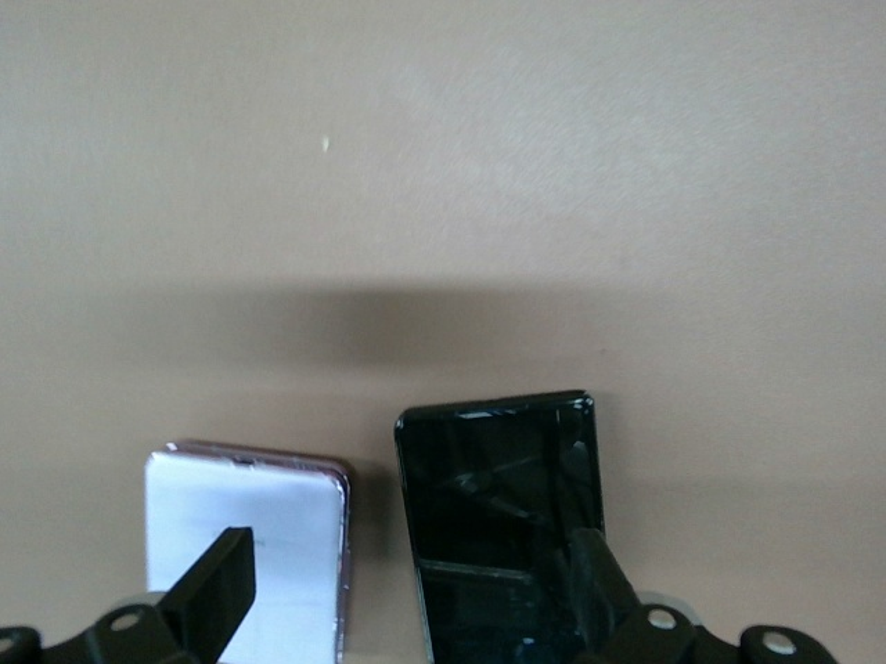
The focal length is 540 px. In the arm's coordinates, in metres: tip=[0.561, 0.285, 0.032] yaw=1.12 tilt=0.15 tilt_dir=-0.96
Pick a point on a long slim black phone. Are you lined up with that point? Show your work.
Long slim black phone: at (500, 476)
Spot straight below the gripper: (424, 494)
Offset right in the picture ≈ 0.028 m
Offset up in the picture ≈ 0.007 m
Picture right, in the arm's axes = (cos(yaw), sin(yaw)) = (cos(1.12), sin(1.12)) = (0.436, 0.900)
Picture up, in the arm's axes = (-sin(yaw), cos(yaw)) = (-0.900, 0.436)
Move = offset right · picture right + offset up · picture up = 0.028 · (0.436, 0.900) + 0.007 · (-0.900, 0.436) = (0.006, 0.028) m
Target = tip + move = (0.561, 0.285) + (0.006, 0.028) = (0.567, 0.313) m
Length of the move = √(0.006² + 0.028²) = 0.029 m
Lined up (within 0.02 m)? 0.029 ≥ 0.02, so no
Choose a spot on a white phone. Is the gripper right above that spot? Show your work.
White phone: at (204, 487)
Spot straight below the gripper: (424, 494)
Offset right in the picture ≈ -0.079 m
Offset up in the picture ≈ 0.003 m
Picture right, in the arm's axes = (cos(yaw), sin(yaw)) = (cos(1.12), sin(1.12)) = (0.436, 0.900)
Picture up, in the arm's axes = (-sin(yaw), cos(yaw)) = (-0.900, 0.436)
Move = offset right · picture right + offset up · picture up = -0.079 · (0.436, 0.900) + 0.003 · (-0.900, 0.436) = (-0.037, -0.070) m
Target = tip + move = (0.561, 0.285) + (-0.037, -0.070) = (0.524, 0.215) m
Length of the move = √((-0.037)² + (-0.070)²) = 0.079 m
Lined up (within 0.02 m)? 0.079 ≥ 0.02, so no
